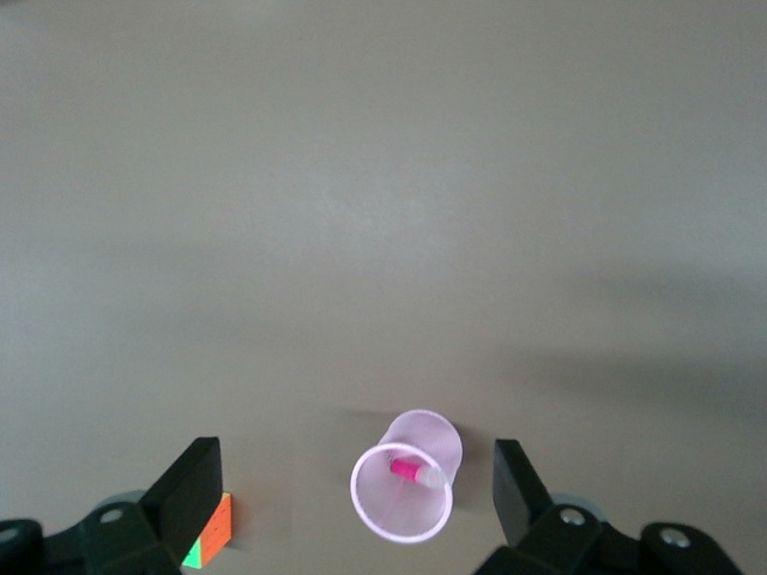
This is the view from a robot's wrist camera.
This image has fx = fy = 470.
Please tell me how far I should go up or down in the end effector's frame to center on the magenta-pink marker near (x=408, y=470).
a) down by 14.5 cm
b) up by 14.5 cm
a
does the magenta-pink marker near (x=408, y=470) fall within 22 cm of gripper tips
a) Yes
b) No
b
